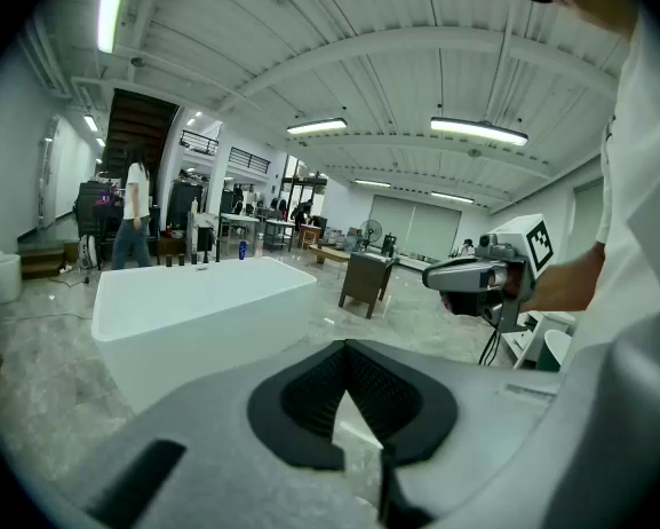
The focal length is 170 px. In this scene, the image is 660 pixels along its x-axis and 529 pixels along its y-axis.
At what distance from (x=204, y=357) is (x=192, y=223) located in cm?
266.8

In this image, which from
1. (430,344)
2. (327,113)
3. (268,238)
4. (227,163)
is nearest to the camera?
(430,344)

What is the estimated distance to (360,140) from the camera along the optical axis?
2.88 metres

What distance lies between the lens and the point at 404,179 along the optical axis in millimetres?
4353

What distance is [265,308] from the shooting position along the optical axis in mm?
1084

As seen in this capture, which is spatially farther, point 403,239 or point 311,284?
point 403,239

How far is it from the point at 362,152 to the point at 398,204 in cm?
237.0

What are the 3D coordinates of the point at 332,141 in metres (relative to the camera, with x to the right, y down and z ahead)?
(0.023, -2.638, 3.220)

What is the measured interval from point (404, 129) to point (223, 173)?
3486mm

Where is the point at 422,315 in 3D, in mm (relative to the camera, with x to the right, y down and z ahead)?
(1525, 857, 2587)

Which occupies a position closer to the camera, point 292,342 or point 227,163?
point 292,342

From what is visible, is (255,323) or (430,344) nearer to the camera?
(255,323)

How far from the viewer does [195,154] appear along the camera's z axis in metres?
6.05

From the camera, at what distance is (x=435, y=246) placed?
16.554 feet

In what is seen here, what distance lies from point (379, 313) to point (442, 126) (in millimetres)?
2651

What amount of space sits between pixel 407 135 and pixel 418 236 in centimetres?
351.0

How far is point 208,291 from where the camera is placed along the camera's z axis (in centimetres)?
97.2

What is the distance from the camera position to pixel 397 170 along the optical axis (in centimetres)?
429.1

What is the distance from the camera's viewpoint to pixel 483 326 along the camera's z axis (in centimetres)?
241.0

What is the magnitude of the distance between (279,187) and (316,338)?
20.358 feet

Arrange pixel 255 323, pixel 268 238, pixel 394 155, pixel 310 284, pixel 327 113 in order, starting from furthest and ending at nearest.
pixel 268 238, pixel 394 155, pixel 327 113, pixel 310 284, pixel 255 323

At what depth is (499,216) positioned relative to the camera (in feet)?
12.43

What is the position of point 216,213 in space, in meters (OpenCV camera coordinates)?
(-2.300, -1.012, 3.093)
